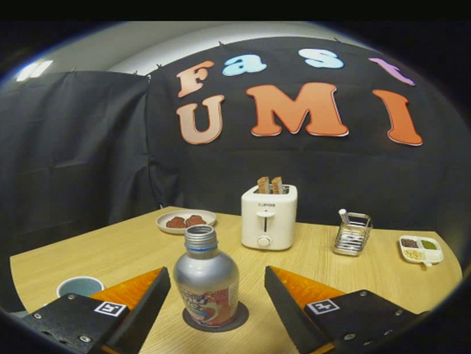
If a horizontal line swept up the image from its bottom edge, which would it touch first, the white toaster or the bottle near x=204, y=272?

the bottle

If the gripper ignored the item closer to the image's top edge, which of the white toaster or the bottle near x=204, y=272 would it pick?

the bottle

